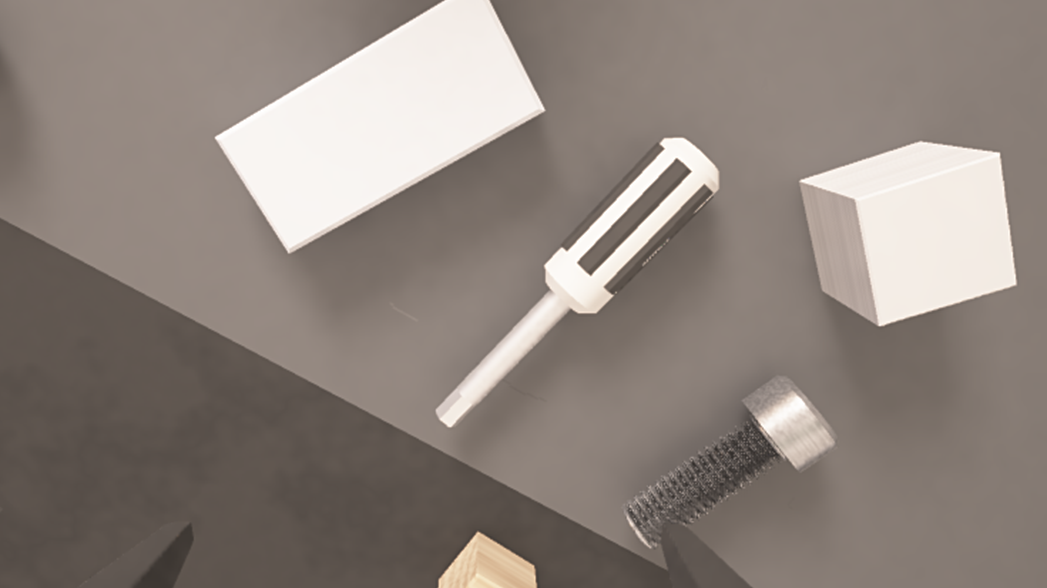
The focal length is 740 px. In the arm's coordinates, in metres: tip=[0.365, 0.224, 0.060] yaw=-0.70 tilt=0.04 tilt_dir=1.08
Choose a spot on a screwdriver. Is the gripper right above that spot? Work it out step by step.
Screwdriver: at (601, 256)
Where the gripper would land: (455, 311)
Gap right in the image ≈ 0.039 m
Gap up in the image ≈ 0.021 m
Image right, in the arm's axes = (cos(yaw), sin(yaw)) = (cos(-0.70), sin(-0.70)) = (0.765, -0.644)
Image up, in the arm's axes = (-sin(yaw), cos(yaw)) = (0.644, 0.765)
Move = gap right × image right + gap up × image up = 0.039 × (0.765, -0.644) + 0.021 × (0.644, 0.765) = (0.043, -0.009) m
New position = tip + move = (0.365, 0.224) + (0.043, -0.009) = (0.408, 0.215) m
Distance to move = √(0.043² + (-0.009)²) = 0.044 m
Lined up (within 0.02 m)? 0.044 ≥ 0.02, so no
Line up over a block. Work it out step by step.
Block: at (382, 118)
Where the gripper would land: (455, 311)
Gap right in the image ≈ -0.016 m
Gap up in the image ≈ 0.055 m
Image right, in the arm's axes = (cos(yaw), sin(yaw)) = (cos(-0.70), sin(-0.70)) = (0.765, -0.644)
Image up, in the arm's axes = (-sin(yaw), cos(yaw)) = (0.644, 0.765)
Move = gap right × image right + gap up × image up = -0.016 × (0.765, -0.644) + 0.055 × (0.644, 0.765) = (0.023, 0.052) m
New position = tip + move = (0.365, 0.224) + (0.023, 0.052) = (0.388, 0.276) m
Distance to move = √(0.023² + 0.052²) = 0.057 m
Lined up before moving (within 0.02 m)? 0.057 ≥ 0.02, so no
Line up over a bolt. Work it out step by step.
Bolt: at (731, 466)
Where the gripper would land: (455, 311)
Gap right in the image ≈ 0.078 m
Gap up in the image ≈ -0.039 m
Image right, in the arm's axes = (cos(yaw), sin(yaw)) = (cos(-0.70), sin(-0.70)) = (0.765, -0.644)
Image up, in the arm's axes = (-sin(yaw), cos(yaw)) = (0.644, 0.765)
Move = gap right × image right + gap up × image up = 0.078 × (0.765, -0.644) + (-0.039) × (0.644, 0.765) = (0.035, -0.080) m
New position = tip + move = (0.365, 0.224) + (0.035, -0.080) = (0.400, 0.144) m
Distance to move = √(0.035² + (-0.080)²) = 0.087 m
Lined up before moving (within 0.02 m)? 0.087 ≥ 0.02, so no
